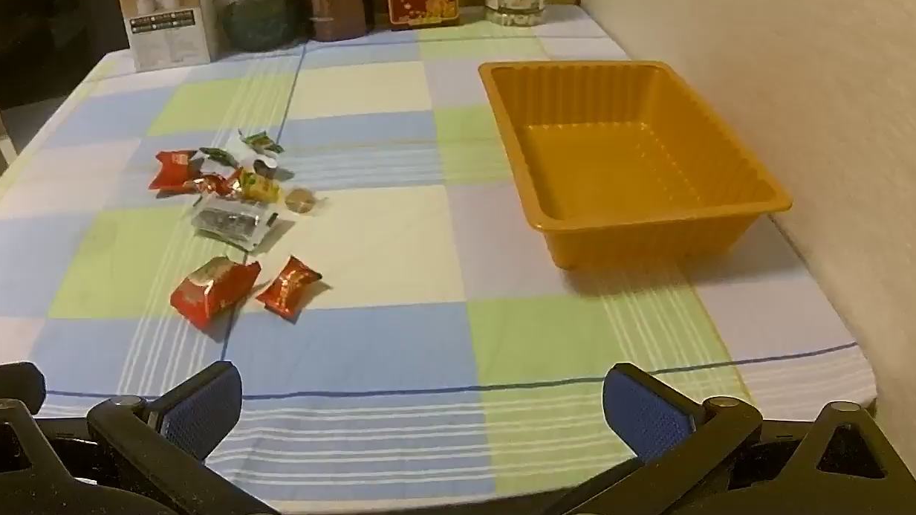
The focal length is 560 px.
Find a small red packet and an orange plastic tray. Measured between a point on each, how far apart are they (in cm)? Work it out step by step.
Small red packet: pixel (289, 287), depth: about 39.5 cm
Orange plastic tray: pixel (648, 233), depth: about 37.2 cm
Gap across the image: about 25.9 cm
Depth gap = 39.5 - 37.2 = 2.3 cm
Total distance = sqrt(gap across the image^2 + depth gap^2) = sqrt(25.9^2 + 2.3^2) = 26.0 cm
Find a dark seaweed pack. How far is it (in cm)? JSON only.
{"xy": [232, 226], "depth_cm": 45.3}
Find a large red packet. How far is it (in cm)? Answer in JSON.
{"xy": [215, 290], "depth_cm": 38.4}
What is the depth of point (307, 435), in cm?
31.8
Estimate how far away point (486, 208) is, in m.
0.479
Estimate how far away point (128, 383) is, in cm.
34.7
